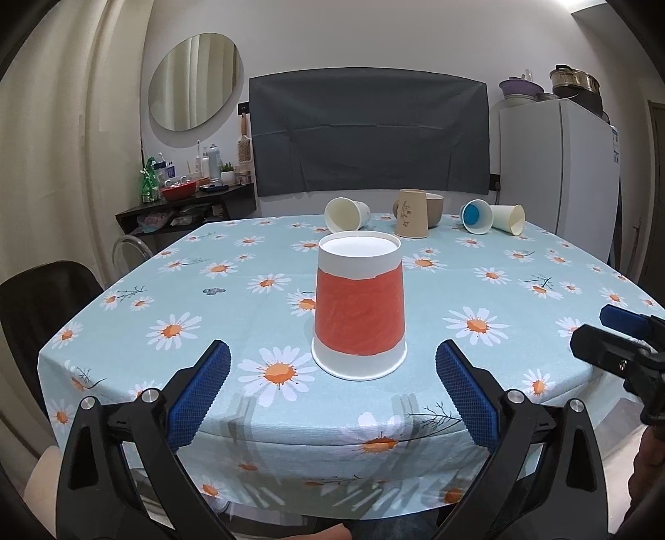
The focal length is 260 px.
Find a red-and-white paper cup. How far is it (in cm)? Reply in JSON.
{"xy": [359, 318], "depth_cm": 15.4}
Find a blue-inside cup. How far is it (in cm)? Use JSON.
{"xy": [478, 215], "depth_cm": 53.3}
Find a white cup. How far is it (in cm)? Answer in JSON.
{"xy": [344, 214], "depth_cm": 47.3}
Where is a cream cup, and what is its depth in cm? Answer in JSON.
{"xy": [509, 219], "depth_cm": 46.6}
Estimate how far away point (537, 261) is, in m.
0.34
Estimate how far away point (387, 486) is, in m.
0.15
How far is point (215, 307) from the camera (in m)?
0.26
